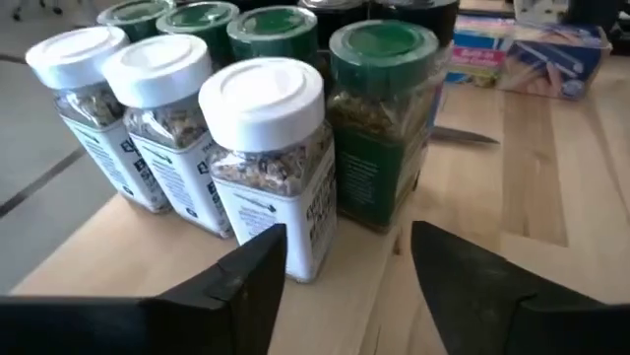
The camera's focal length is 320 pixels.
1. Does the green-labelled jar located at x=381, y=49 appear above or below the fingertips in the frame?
The green-labelled jar located at x=381, y=49 appears above the fingertips in the frame.
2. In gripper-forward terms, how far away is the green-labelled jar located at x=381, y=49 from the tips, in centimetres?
That'd be 4.2cm.
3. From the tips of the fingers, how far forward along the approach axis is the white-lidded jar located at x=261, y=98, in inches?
It's 0.6in.
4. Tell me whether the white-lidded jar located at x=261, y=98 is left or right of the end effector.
The white-lidded jar located at x=261, y=98? left.
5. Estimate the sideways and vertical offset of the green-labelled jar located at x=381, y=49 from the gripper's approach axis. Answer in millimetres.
Shift 16mm right and 61mm up.
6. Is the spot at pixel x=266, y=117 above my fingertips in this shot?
Yes.
